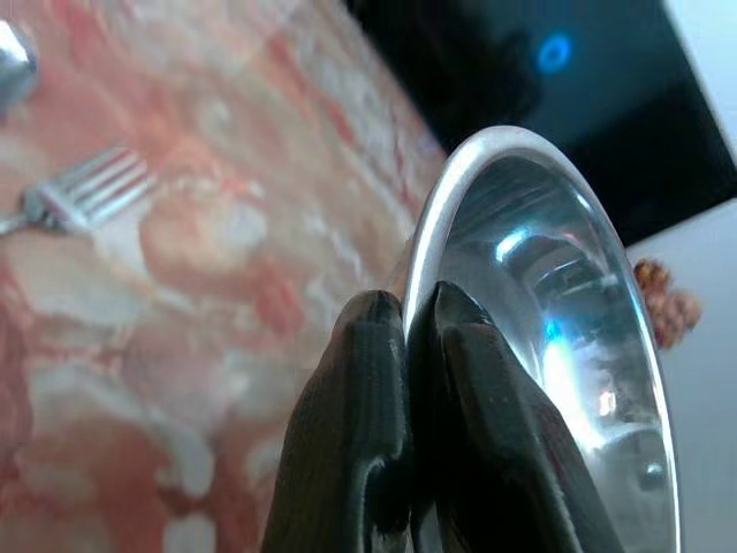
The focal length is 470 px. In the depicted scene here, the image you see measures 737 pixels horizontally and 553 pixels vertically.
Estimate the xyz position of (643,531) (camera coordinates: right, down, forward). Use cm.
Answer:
(10.2, 9.5, 17.7)

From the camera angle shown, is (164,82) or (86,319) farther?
(164,82)

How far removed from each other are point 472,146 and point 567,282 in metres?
0.103

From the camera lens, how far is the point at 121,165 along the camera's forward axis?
0.725 feet

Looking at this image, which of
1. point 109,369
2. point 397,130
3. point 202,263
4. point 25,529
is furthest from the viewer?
point 397,130

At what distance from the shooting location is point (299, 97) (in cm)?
44.9

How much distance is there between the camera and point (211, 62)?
1.113 feet

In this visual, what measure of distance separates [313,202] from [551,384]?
0.228 meters

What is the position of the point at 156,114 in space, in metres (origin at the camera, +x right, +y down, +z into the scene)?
(-0.122, -0.093, 0.262)

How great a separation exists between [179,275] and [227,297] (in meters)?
0.027

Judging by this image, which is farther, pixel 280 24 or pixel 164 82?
pixel 280 24

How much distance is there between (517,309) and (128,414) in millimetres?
153

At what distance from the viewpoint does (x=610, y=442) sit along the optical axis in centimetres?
19.7

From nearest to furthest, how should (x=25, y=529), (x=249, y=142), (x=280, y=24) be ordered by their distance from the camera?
(x=25, y=529)
(x=249, y=142)
(x=280, y=24)

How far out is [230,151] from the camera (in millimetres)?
305

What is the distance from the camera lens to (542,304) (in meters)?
0.198

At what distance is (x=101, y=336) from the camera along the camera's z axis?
6.84 inches

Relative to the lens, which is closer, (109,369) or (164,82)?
(109,369)

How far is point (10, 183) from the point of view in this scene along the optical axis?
0.173m

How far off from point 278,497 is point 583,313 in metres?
0.175

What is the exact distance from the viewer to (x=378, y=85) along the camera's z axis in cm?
71.6

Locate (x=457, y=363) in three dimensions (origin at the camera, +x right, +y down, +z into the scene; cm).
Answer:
(1.2, 1.2, 6.9)

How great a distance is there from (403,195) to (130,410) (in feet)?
1.437
